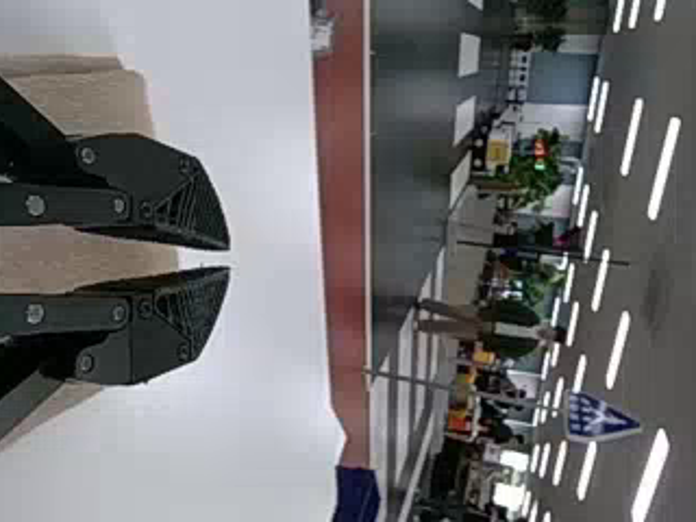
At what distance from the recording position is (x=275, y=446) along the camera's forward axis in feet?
1.972

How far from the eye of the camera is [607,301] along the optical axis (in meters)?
7.594

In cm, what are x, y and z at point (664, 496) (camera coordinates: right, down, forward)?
(302.7, 226.4, 423.2)

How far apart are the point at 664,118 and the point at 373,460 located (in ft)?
18.289

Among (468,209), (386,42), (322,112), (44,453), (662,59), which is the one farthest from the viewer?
(468,209)

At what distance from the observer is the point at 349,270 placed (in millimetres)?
3300

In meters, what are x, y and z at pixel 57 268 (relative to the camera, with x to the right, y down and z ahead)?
(-0.174, 0.005, 0.297)

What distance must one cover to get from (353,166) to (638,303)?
482.9 centimetres

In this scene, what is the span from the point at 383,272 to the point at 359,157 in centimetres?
116.8

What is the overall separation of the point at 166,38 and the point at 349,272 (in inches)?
116.91

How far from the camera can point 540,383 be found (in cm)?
1200.3

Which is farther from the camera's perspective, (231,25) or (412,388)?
(412,388)

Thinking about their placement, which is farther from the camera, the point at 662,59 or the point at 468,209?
the point at 468,209

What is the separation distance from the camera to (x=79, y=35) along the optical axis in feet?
0.948

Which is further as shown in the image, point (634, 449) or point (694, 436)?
point (634, 449)

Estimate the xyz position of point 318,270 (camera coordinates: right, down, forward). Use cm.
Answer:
(-3.8, 1.3, 64.3)

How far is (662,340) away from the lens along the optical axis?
4.860 meters

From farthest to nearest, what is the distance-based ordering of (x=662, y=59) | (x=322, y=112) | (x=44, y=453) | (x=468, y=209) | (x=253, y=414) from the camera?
(x=468, y=209) > (x=662, y=59) > (x=322, y=112) > (x=253, y=414) > (x=44, y=453)

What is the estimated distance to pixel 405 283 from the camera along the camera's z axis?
480.0cm

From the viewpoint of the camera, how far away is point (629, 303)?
6.341 meters

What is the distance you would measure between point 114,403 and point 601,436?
3.309 metres

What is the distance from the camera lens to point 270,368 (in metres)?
0.562

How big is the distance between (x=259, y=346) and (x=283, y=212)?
15.3 centimetres
